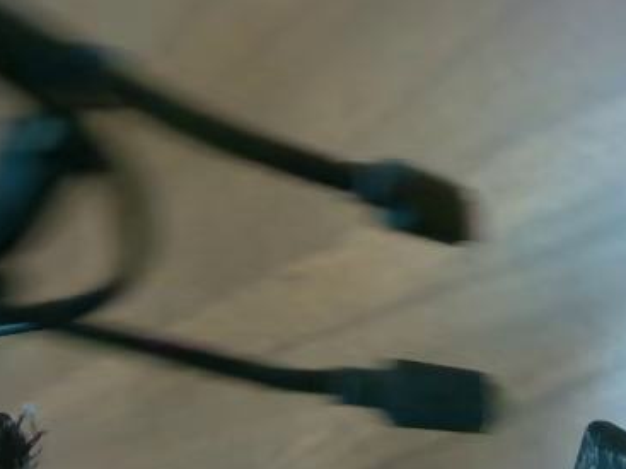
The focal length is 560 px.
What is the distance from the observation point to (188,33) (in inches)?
28.53

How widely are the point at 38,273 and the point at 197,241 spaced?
1.357 feet

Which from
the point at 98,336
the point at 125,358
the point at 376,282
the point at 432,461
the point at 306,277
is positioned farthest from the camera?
the point at 98,336

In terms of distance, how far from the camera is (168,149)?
72.5cm

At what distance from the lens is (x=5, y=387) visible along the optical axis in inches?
37.64

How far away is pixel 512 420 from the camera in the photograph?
16.18 inches

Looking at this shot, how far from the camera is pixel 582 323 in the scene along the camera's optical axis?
388 mm

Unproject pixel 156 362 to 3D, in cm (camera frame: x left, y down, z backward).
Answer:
(19.8, 16.2, -69.4)

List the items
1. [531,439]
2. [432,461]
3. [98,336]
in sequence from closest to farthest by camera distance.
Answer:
[531,439] → [432,461] → [98,336]

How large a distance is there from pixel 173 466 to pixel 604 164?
0.559 m

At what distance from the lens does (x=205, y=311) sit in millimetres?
643

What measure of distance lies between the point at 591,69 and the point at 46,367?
84.8 cm

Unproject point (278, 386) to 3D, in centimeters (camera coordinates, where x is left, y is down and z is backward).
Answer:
(3.5, 15.4, -55.9)

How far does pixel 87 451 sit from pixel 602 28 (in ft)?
2.597

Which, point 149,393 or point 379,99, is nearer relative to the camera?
point 379,99

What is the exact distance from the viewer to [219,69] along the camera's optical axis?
2.223 ft

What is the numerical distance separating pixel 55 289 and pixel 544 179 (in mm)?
761

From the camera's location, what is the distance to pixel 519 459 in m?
0.404

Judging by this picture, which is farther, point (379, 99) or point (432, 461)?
point (379, 99)

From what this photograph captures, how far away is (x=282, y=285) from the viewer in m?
0.573

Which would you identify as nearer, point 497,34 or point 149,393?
point 497,34

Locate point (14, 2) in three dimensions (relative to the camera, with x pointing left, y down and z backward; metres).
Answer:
(0.356, -0.277, -0.658)

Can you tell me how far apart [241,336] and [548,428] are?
0.323m
